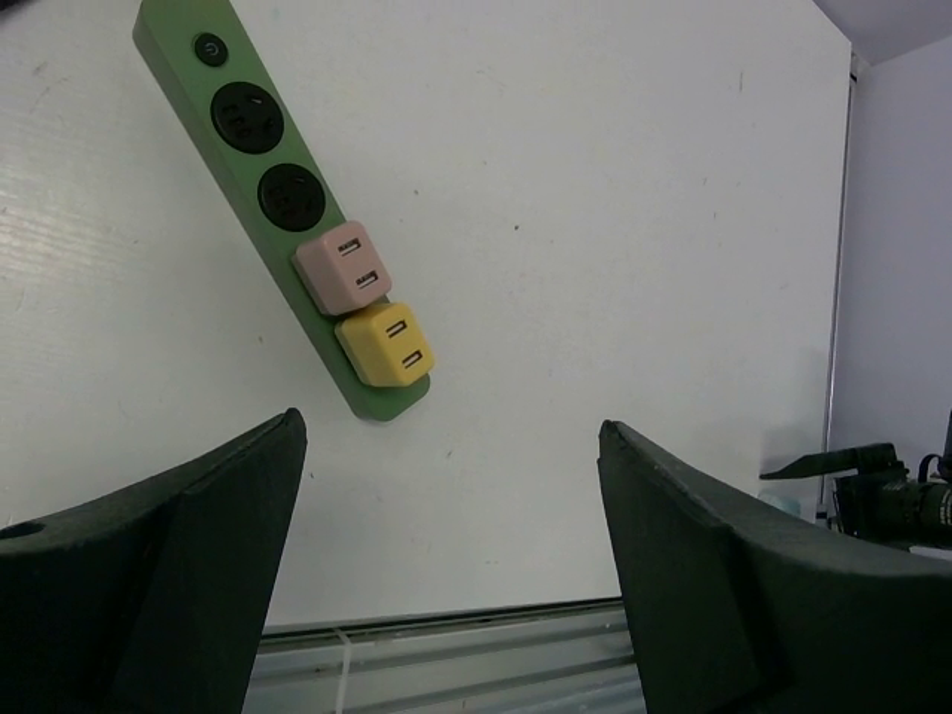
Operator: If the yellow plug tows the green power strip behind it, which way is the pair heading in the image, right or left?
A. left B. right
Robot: B.
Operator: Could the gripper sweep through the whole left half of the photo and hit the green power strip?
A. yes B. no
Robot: A.
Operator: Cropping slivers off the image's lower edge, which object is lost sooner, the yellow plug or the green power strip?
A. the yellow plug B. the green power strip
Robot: A.
